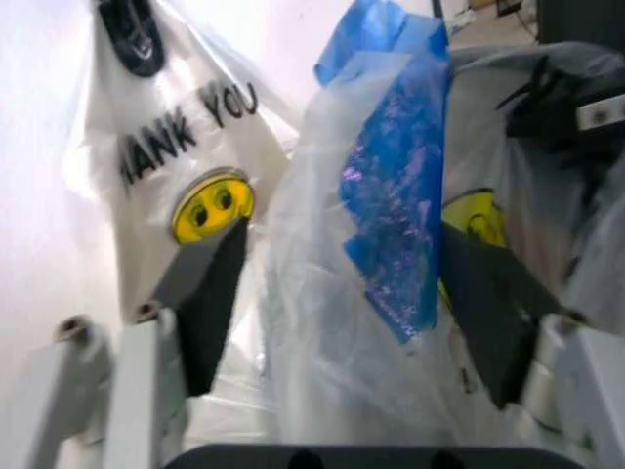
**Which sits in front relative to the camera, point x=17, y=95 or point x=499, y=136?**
point x=499, y=136

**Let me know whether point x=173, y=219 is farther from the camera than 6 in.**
yep

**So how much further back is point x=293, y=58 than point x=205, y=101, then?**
3.4 in

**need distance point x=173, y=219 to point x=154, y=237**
1.1 in

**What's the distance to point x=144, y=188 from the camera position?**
14.8 in

